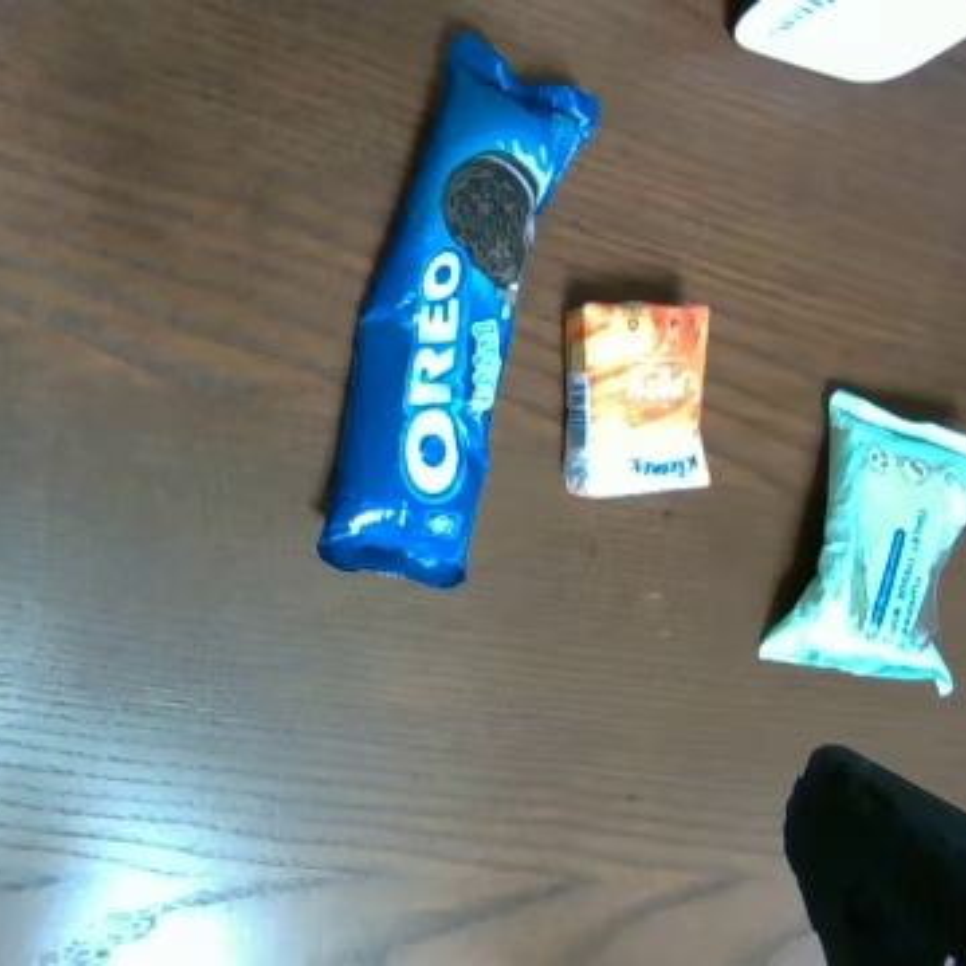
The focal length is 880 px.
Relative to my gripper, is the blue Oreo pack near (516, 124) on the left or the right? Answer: right
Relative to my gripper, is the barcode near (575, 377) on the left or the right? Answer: right
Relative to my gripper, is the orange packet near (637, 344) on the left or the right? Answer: right
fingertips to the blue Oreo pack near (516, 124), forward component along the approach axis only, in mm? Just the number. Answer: 266
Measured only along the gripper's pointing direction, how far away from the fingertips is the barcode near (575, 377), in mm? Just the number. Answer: 251
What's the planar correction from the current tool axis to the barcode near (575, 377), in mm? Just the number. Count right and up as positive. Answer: [79, -39]
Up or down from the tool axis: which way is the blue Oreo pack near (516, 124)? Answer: up
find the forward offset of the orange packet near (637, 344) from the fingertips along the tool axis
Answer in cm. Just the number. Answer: 25.0
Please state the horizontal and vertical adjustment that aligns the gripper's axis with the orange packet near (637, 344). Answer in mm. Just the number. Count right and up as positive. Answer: [101, -25]
